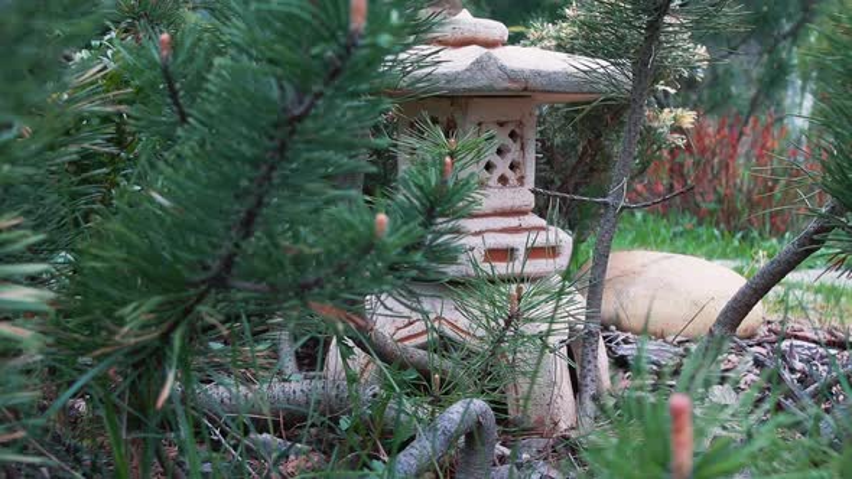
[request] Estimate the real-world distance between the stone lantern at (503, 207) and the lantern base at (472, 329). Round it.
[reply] 0.4 m
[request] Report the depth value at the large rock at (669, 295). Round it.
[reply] 3.4 m
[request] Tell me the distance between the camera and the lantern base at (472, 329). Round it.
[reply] 2.5 m
